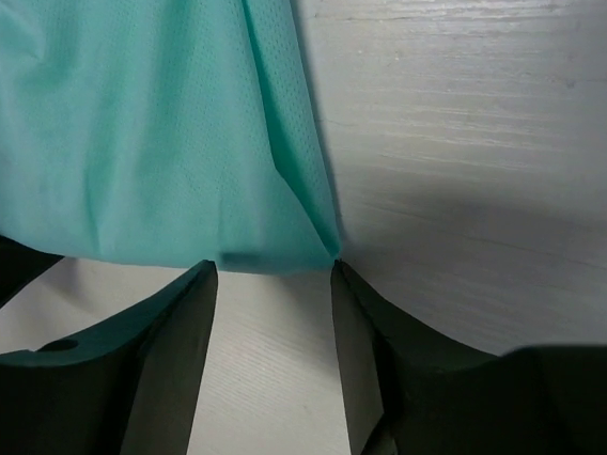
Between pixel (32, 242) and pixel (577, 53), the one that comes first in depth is pixel (577, 53).
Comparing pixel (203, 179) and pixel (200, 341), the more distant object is pixel (203, 179).
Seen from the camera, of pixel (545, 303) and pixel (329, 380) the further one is pixel (329, 380).
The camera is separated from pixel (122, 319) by 3.5in.
